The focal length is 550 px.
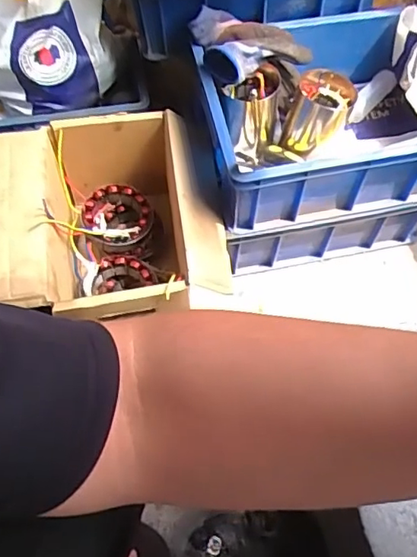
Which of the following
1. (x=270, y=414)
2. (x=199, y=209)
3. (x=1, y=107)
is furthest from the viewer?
(x=1, y=107)

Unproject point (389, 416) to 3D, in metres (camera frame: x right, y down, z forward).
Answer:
(0.082, 0.062, 0.247)

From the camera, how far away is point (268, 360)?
26.9 cm

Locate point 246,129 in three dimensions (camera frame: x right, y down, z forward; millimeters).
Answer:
(60, -236, 865)

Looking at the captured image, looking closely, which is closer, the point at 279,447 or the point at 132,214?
the point at 279,447

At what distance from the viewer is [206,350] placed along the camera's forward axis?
11.08 inches

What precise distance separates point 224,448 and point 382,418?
0.249ft

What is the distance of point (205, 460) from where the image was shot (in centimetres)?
27.2

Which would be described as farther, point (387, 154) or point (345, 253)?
point (345, 253)

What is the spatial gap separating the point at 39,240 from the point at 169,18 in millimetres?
375

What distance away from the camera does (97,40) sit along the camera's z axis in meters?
0.851

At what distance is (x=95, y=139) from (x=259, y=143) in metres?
0.261

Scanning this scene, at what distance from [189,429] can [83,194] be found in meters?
0.767

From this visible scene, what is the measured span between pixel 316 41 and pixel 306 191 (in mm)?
278

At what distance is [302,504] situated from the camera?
287 mm

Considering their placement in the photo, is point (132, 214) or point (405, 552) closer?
point (405, 552)

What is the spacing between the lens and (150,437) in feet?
0.920

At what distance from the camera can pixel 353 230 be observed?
917mm

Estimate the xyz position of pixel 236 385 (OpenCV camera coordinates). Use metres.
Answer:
(0.014, 0.051, 0.270)

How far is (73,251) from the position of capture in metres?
0.880

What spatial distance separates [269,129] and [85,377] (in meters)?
0.703

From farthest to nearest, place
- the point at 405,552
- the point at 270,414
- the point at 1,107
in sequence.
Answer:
the point at 1,107
the point at 405,552
the point at 270,414

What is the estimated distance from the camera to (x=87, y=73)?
908mm
